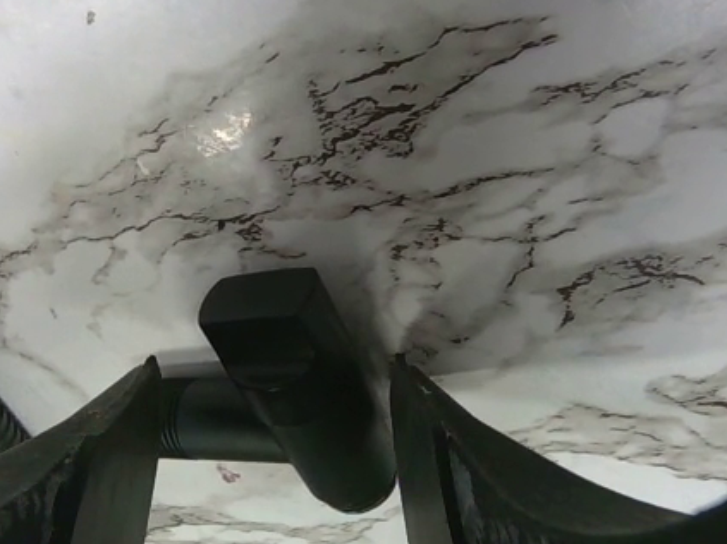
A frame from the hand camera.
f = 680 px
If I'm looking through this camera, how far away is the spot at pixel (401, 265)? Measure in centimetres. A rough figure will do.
roughly 14 cm

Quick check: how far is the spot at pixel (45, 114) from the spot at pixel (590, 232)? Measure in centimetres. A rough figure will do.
roughly 10 cm

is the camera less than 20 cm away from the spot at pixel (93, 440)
yes

